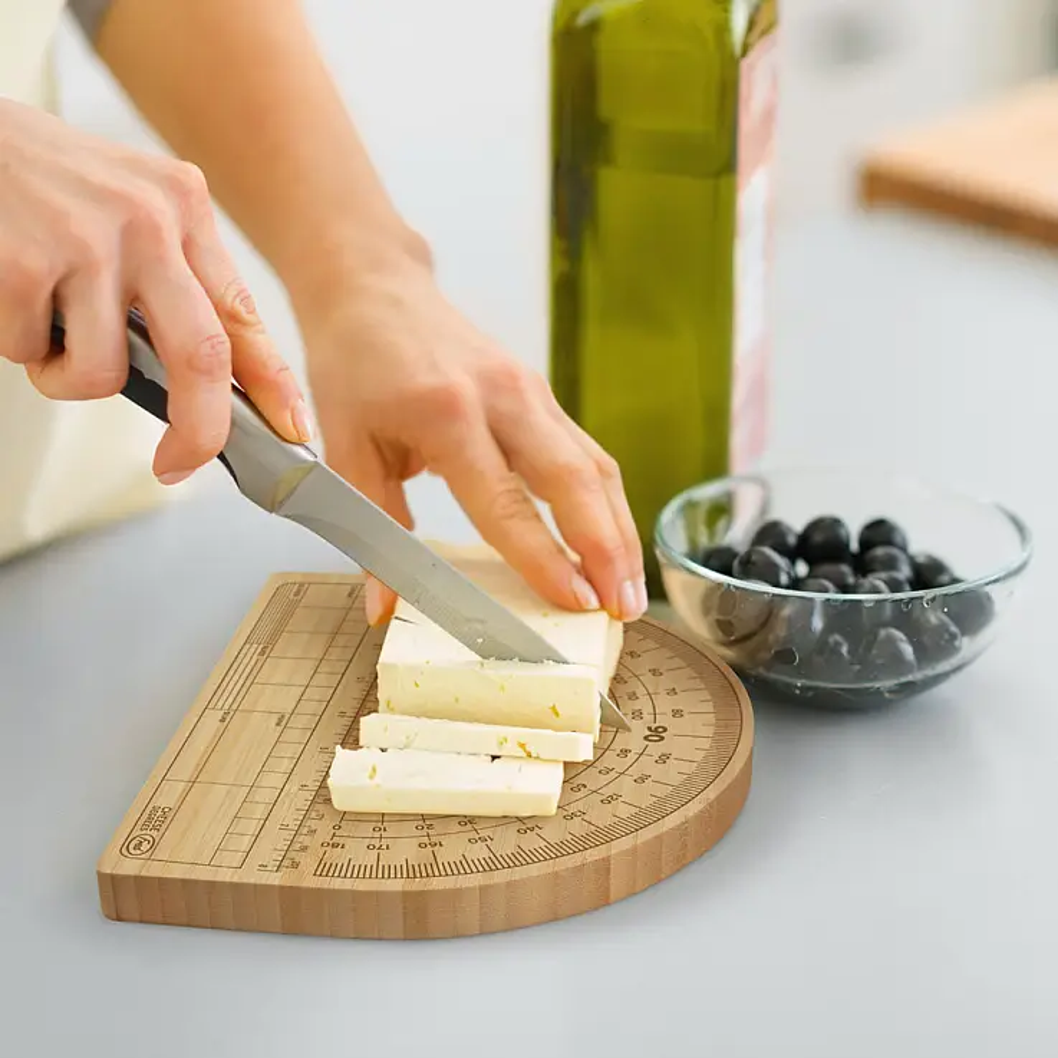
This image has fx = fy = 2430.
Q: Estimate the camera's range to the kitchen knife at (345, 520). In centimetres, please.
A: About 74 centimetres
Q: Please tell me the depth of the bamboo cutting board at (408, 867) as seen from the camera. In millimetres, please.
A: About 689 millimetres
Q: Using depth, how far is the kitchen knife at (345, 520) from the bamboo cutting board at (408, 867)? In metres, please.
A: About 0.11 metres
